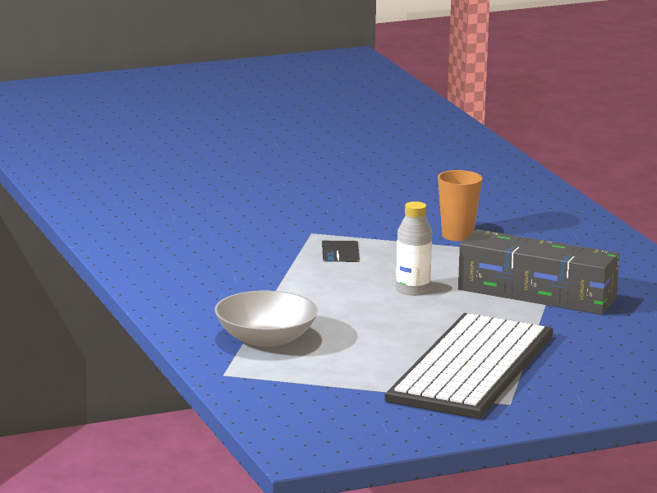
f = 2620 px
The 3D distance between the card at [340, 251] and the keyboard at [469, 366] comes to 49 cm.
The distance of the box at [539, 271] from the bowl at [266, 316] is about 39 cm.
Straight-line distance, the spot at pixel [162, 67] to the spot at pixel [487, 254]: 120 cm.
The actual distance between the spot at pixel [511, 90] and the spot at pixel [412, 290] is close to 329 cm.
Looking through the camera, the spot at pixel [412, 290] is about 372 cm away.
